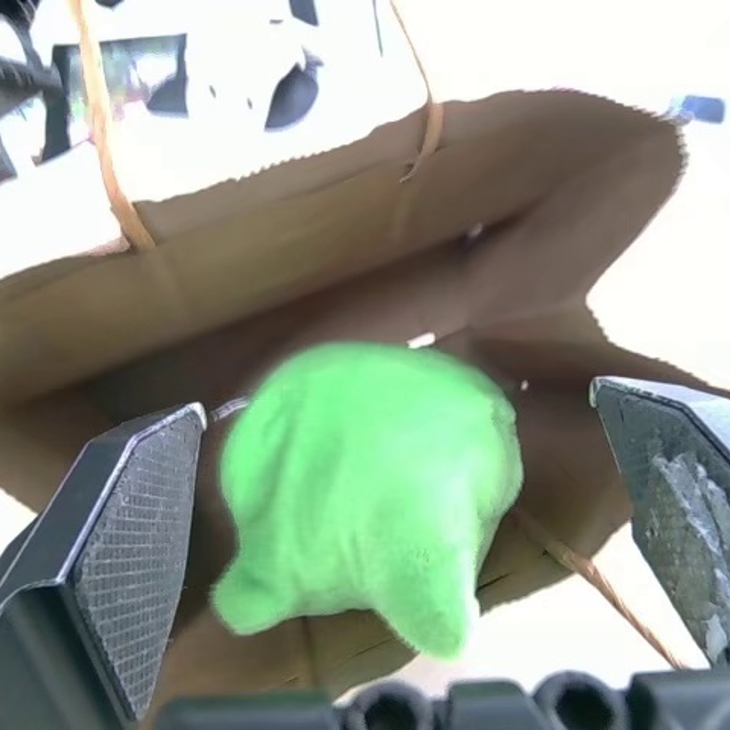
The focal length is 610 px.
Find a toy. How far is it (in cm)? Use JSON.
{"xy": [371, 484], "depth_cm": 15.0}
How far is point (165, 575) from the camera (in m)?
0.08
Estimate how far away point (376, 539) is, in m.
0.14
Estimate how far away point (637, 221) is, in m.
0.17
